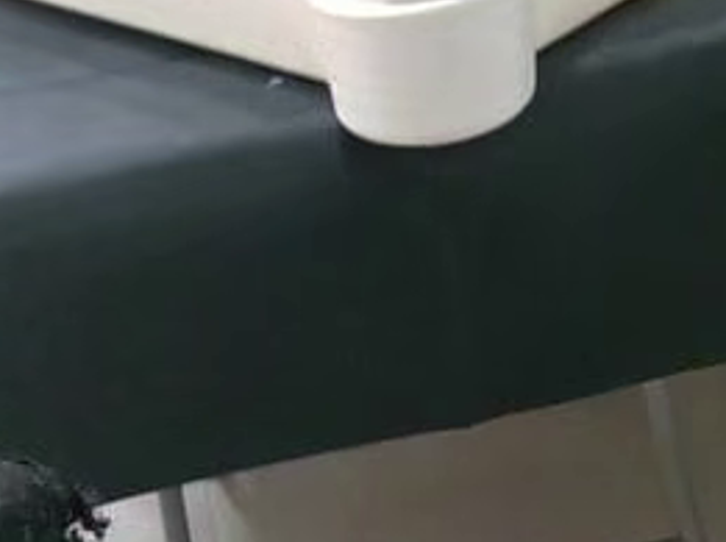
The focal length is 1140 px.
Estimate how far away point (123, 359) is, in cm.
28.0
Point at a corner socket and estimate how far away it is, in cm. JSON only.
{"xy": [424, 9], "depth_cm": 24.1}
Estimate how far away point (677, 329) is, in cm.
29.2
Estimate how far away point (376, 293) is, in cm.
27.8
